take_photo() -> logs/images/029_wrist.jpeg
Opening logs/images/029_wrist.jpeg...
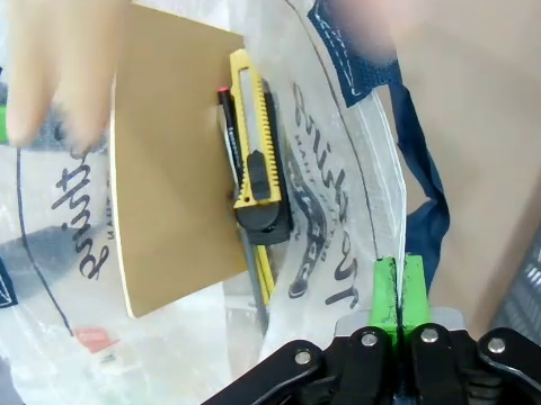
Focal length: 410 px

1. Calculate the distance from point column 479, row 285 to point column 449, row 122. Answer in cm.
approximately 16.3 centimeters
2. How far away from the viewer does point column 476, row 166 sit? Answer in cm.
approximately 35.1 centimeters
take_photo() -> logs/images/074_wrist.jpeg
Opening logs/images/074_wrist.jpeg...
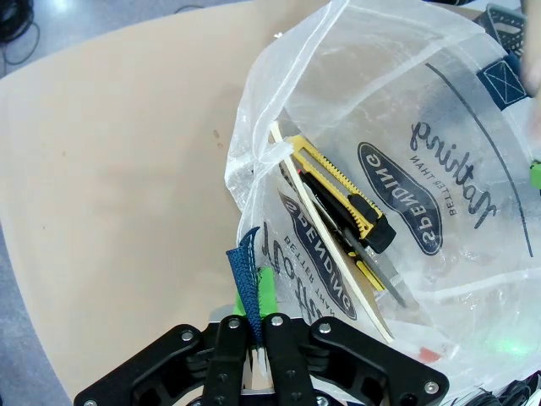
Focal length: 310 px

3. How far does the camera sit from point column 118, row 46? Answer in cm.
approximately 31.6 centimeters
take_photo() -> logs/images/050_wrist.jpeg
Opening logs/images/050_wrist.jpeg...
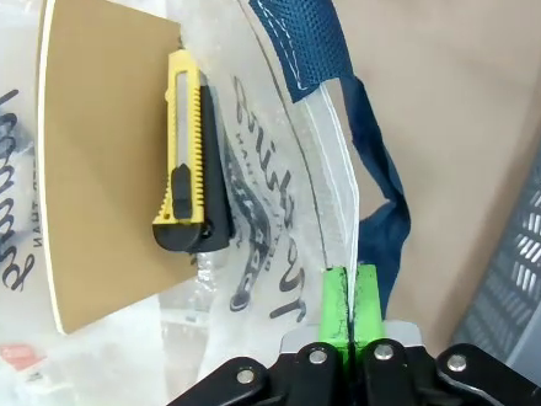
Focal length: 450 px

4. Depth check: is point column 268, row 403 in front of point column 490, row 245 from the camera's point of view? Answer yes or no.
yes
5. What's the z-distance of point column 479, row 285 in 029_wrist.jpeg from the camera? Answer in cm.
approximately 36.3 centimeters
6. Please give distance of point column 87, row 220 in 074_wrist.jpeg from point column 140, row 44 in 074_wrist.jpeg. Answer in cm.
approximately 22.5 centimeters
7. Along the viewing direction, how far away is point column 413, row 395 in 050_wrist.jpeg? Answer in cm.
approximately 8.2 centimeters
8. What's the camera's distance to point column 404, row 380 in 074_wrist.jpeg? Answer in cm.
approximately 7.5 centimeters
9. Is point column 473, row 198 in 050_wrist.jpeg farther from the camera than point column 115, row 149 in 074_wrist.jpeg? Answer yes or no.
yes
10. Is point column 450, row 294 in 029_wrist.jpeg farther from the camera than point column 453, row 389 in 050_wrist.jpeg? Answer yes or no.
yes
